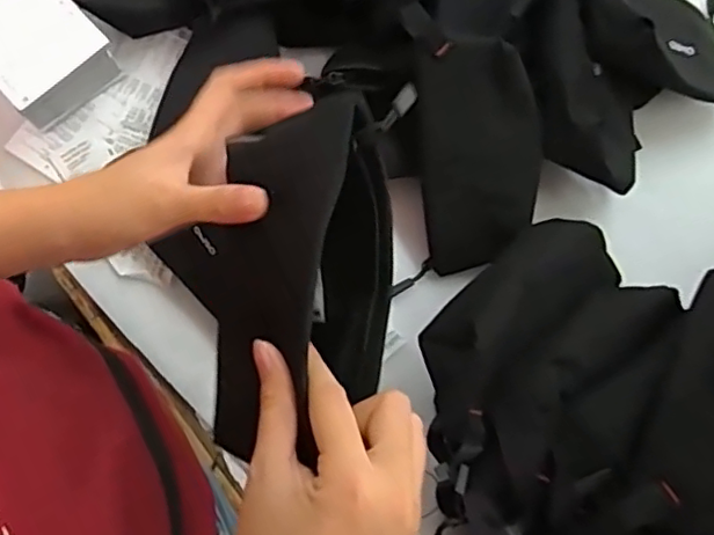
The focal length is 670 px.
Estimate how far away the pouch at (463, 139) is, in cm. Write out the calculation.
Edge pixels: (417, 3), (446, 276)
Actual size ≈ 22.1 cm
Size in pixels = √((446 − 417)² + (276 − 3)²) = 275 px
Depth = focal length × actual size ÷ size in pixels = 670 × 22.1 ÷ 275 = 53.8 cm
